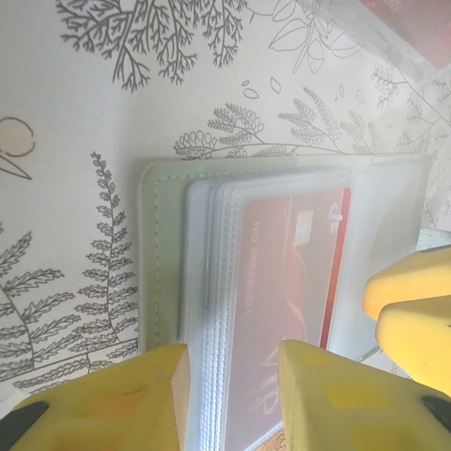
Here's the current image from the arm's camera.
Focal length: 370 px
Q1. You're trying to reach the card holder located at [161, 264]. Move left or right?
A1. Going by the photo, left.

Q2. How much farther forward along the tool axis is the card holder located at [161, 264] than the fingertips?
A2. Around 0.4 inches to go.

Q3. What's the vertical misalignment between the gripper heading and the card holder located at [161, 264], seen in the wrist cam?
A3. Estimate: 0.9 inches up.

